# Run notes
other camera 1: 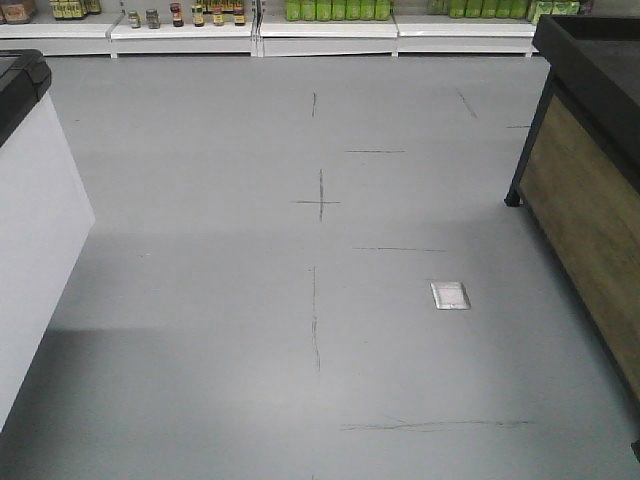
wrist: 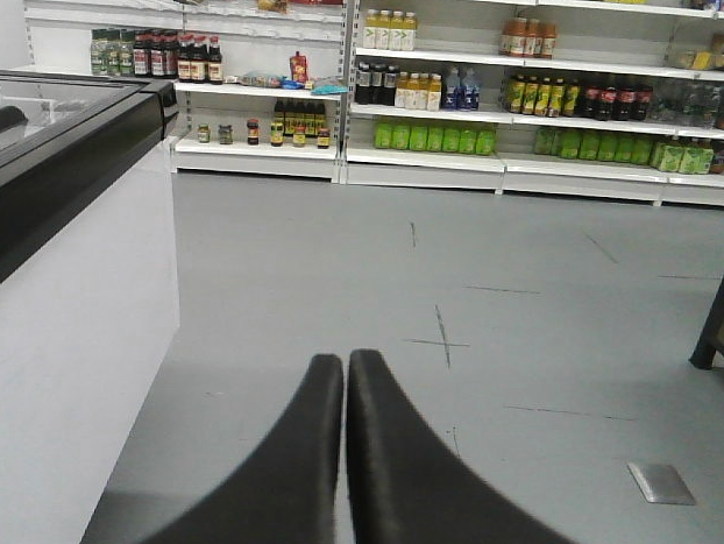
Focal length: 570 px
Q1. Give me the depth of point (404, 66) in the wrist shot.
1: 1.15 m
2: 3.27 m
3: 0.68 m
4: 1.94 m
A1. 2

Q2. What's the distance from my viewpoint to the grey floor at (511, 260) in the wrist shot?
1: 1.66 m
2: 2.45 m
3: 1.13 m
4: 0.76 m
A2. 2

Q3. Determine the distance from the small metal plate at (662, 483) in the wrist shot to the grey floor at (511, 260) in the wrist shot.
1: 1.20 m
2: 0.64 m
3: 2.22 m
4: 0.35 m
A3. 1

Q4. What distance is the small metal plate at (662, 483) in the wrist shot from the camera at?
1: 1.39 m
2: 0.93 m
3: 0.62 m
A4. 1

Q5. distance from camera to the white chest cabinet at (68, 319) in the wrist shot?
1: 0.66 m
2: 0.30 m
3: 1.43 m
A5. 1

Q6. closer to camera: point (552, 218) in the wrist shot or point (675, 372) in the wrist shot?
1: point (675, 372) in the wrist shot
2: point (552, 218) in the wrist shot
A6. 1

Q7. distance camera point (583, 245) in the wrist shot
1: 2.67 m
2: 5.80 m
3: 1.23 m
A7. 1

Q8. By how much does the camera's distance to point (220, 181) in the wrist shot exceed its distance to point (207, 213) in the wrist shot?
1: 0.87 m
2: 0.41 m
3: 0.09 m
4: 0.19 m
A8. 2

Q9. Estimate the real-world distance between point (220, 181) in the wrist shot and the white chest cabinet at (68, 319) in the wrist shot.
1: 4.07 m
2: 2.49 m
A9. 2

